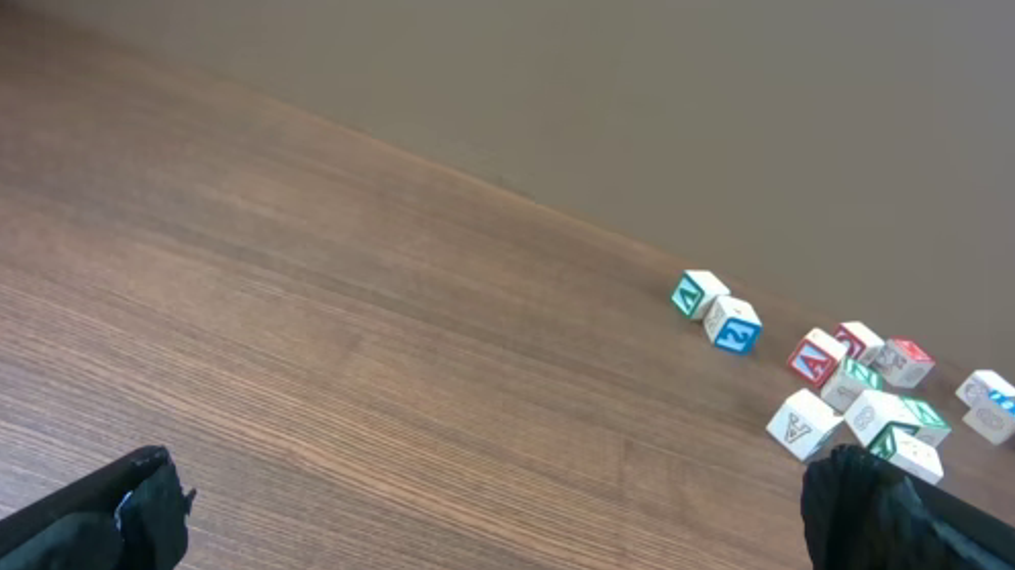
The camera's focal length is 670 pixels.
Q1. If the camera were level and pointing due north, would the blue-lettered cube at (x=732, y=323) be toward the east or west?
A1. east

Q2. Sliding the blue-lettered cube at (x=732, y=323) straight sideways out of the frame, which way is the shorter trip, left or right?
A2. right

